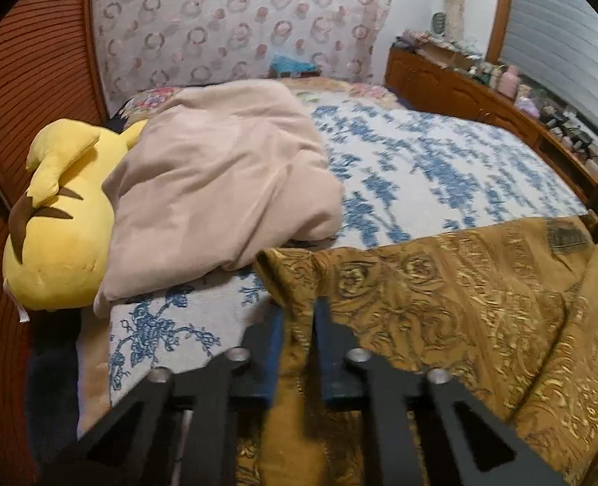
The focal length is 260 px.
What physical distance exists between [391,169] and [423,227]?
7.4 cm

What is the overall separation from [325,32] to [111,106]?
176.1 centimetres

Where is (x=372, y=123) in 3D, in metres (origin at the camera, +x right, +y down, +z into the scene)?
(0.093, -0.149, 0.293)

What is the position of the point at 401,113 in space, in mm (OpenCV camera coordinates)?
(151, -190, 329)

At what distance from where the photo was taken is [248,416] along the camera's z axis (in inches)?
3.52

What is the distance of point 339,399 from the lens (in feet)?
0.206

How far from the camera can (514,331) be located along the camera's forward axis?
11.2 centimetres

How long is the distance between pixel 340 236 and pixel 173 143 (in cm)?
14.3

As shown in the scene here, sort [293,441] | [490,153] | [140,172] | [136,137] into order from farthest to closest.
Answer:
[136,137]
[490,153]
[140,172]
[293,441]

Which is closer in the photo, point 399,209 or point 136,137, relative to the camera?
point 399,209

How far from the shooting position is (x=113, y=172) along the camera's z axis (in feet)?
0.572

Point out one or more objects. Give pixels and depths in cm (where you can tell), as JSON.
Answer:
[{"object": "yellow plush toy", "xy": [59, 227]}, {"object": "beige quilted blanket", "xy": [219, 185], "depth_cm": 15.5}]

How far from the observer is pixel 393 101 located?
3.943 ft

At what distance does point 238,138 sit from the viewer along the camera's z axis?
183 mm

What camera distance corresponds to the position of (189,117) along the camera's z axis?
0.666 ft

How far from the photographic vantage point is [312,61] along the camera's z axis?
1.679 metres

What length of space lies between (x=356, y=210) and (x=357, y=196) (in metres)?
0.016

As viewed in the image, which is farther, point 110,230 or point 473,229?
point 110,230
